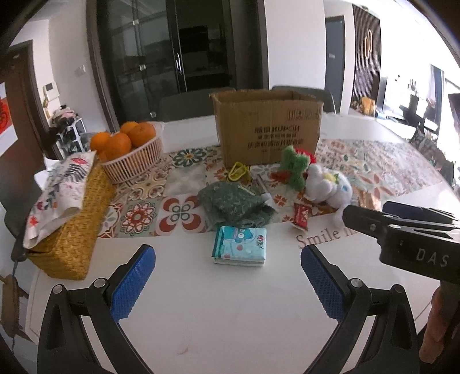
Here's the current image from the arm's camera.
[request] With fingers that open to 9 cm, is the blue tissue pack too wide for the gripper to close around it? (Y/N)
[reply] N
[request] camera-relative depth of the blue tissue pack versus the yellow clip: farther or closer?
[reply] closer
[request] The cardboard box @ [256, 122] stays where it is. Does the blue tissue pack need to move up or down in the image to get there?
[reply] up
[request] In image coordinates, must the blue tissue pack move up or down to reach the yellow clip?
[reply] up
